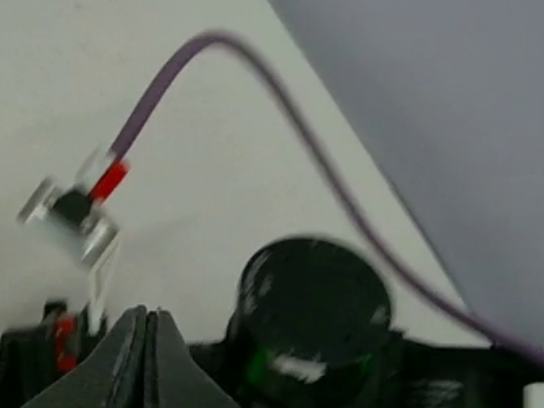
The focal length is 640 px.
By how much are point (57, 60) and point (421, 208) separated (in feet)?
1.49

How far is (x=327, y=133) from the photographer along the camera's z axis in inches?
28.26

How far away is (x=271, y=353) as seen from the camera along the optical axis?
217 mm

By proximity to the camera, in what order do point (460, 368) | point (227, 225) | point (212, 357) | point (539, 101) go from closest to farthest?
1. point (212, 357)
2. point (460, 368)
3. point (227, 225)
4. point (539, 101)

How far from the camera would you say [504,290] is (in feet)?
2.46

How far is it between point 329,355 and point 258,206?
0.39 meters

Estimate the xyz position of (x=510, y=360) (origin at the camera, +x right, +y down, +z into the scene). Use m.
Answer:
(0.102, 0.068, 0.288)

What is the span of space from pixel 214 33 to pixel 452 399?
0.49 metres

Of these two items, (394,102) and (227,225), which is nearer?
(227,225)

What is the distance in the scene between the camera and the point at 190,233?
53.8 cm

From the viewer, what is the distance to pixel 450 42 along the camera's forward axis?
0.71 m

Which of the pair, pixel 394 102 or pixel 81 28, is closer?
pixel 81 28

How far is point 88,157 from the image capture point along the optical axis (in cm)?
51.4

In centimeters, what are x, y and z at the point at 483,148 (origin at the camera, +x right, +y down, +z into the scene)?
(22.2, -5.8, 72.3)

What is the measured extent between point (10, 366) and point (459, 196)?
24.40 inches

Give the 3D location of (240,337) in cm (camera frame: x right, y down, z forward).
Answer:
(-1.1, 4.8, 22.8)

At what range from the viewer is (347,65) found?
0.80 metres

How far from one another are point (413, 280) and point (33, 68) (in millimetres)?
424

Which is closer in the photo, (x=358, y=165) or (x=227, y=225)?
(x=227, y=225)

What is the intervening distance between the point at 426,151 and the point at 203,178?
30.3 cm

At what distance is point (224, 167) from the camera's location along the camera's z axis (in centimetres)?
60.1

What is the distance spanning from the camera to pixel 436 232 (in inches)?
30.74

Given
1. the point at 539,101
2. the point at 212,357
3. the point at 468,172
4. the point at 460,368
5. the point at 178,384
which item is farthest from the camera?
the point at 468,172
